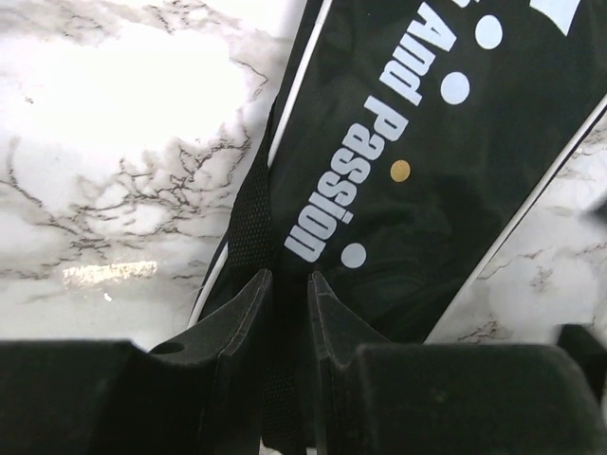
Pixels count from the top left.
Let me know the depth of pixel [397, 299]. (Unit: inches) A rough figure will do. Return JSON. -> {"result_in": 7}
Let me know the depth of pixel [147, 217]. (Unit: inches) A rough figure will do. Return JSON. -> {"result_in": 6}
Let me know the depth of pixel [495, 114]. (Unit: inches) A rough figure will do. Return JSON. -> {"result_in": 6}
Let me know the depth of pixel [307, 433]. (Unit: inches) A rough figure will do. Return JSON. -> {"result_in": 6}
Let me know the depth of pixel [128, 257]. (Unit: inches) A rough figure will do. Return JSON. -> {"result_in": 6}
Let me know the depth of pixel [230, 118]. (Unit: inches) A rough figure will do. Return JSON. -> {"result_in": 6}
